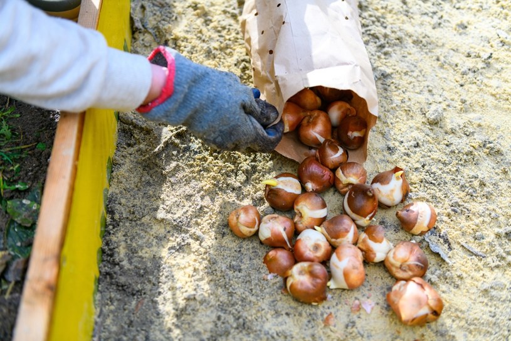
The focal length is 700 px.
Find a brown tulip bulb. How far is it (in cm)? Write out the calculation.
Position in the image: (415, 301)
Endpoints: (388, 292), (441, 313)
Apparent size = sqrt((441 - 388)^2 + (313 - 292)^2) = 57 px
Real size: about 5.6 cm
Distance from the camera = focal length * real size / apparent size = 700 * 5.6 / 57 = 68.8 cm
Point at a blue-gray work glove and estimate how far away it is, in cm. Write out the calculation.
Position in the image: (212, 105)
Endpoints: (148, 58), (279, 140)
Apparent size = sqrt((279 - 148)^2 + (140 - 58)^2) = 155 px
Real size: about 15.7 cm
Distance from the camera = focal length * real size / apparent size = 700 * 15.7 / 155 = 70.9 cm
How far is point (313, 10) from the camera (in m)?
0.806
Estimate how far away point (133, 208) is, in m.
0.768
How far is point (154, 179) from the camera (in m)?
0.796
